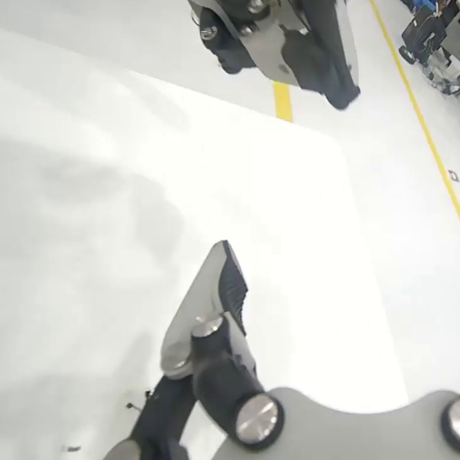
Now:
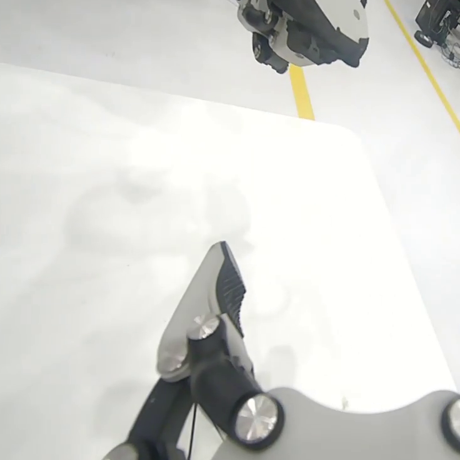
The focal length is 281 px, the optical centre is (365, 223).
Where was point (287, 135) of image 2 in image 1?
[268, 137]
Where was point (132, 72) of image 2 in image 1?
[93, 34]
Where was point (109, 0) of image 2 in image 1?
out of view
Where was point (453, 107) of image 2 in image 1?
[428, 124]
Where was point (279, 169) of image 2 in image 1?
[256, 170]
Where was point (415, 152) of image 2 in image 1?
[388, 163]
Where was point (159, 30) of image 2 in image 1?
out of view
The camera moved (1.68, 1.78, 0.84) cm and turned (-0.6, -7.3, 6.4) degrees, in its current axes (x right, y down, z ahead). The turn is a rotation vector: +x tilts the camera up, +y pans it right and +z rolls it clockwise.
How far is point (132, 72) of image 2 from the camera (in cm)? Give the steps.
In image 1: (93, 34)
Lens distortion: small
Corrected for the turn = (93, 34) rotated by (0.6, 7.3, -6.4) degrees = (137, 77)
Disparity in x = 137 - 132 = 5 px, too small to triangulate
Depth ~ 134.8 cm
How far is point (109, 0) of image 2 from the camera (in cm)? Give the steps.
In image 1: out of view, so can't triangulate
Depth ~ 152.0 cm
